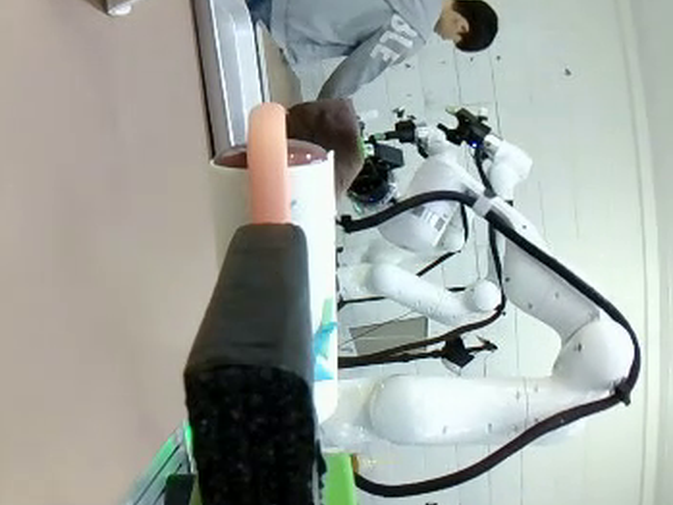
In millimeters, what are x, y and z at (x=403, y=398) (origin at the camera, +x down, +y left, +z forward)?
(222, -106, 1048)

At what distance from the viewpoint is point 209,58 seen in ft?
2.74

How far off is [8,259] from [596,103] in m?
4.04

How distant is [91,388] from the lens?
0.42m

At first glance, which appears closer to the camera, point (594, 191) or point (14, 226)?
point (14, 226)

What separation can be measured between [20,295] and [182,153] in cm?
38.6

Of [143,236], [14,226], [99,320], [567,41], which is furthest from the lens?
[567,41]

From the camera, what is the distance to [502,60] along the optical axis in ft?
12.80

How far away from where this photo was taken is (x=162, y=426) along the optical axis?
21.54 inches

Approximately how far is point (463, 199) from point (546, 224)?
2941mm

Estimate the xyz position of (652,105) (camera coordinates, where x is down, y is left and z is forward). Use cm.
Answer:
(-85.5, -178.5, 361.7)

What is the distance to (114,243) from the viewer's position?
0.49 metres

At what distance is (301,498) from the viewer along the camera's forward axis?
99mm

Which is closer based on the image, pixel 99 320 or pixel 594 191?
pixel 99 320

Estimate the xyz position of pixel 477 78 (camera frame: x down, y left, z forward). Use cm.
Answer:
(-101.7, -82.2, 391.7)

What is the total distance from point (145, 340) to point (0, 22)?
28.1 cm

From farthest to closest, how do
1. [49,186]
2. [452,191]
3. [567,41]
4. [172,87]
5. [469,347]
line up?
[567,41] → [469,347] → [452,191] → [172,87] → [49,186]

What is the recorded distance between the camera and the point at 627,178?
12.774 ft

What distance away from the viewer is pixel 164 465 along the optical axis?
54.2cm

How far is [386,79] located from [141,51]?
3.48m

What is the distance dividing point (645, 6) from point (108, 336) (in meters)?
3.84

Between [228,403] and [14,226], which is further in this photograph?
[14,226]

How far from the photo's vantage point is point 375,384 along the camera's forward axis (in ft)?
3.61
